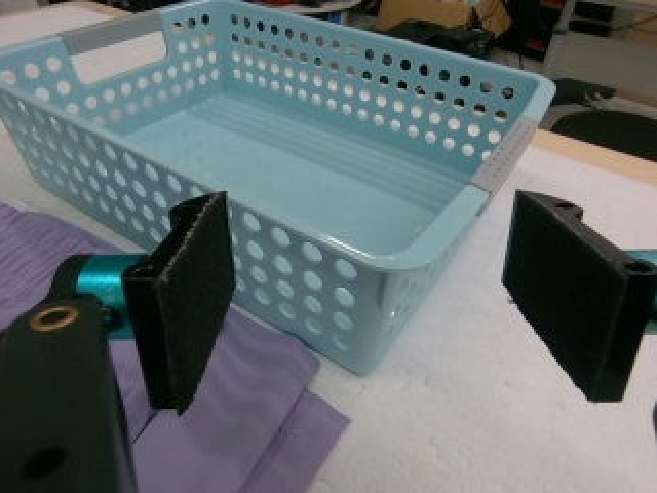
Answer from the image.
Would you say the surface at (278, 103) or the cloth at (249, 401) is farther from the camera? the surface at (278, 103)
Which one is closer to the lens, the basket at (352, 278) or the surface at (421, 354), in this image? the basket at (352, 278)
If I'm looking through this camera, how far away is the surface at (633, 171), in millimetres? 390 millimetres
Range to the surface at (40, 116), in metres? 0.236 metres
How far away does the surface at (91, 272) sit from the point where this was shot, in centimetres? 8.2 centimetres
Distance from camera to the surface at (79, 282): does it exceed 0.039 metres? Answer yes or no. yes
